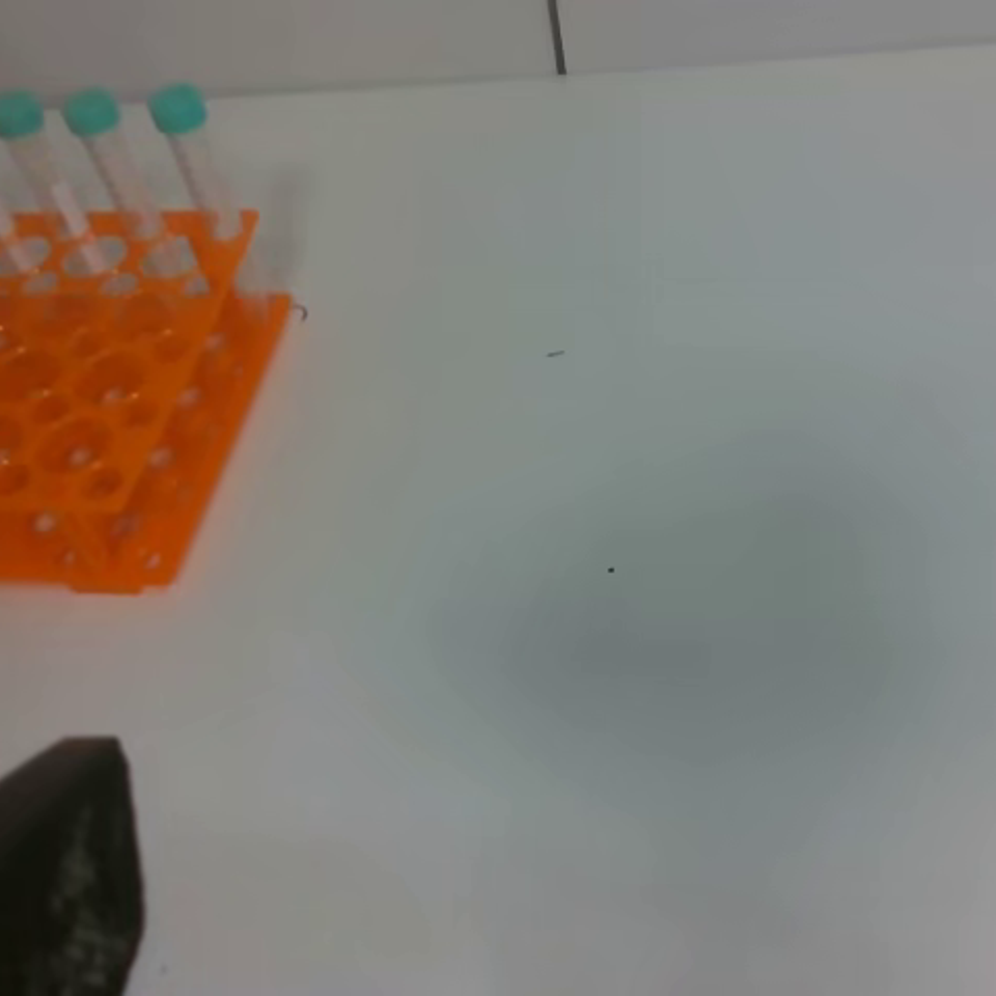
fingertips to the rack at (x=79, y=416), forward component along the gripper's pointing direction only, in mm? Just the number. 354
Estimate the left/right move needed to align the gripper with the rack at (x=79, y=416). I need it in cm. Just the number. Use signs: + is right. -18.8
